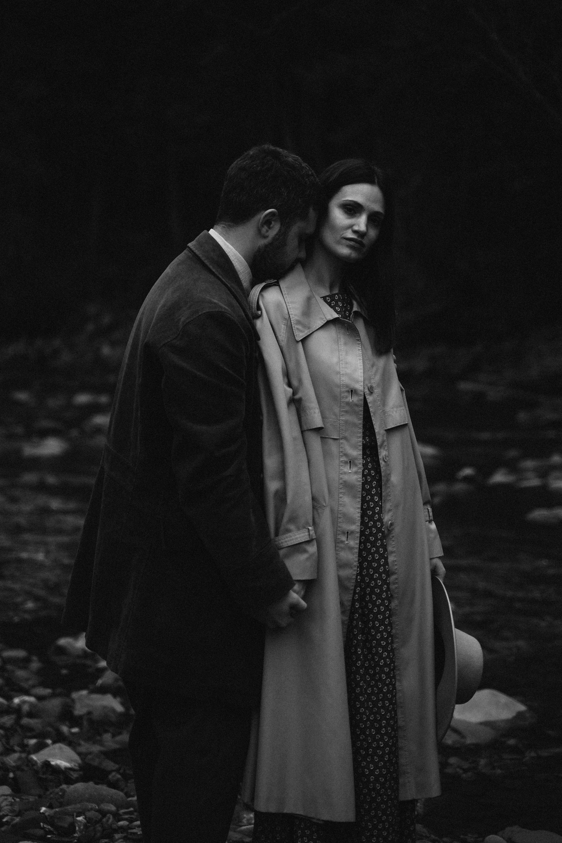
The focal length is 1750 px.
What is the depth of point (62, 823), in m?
4.600
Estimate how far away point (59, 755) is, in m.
5.133
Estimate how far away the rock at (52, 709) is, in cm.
575.0
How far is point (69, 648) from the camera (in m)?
6.805
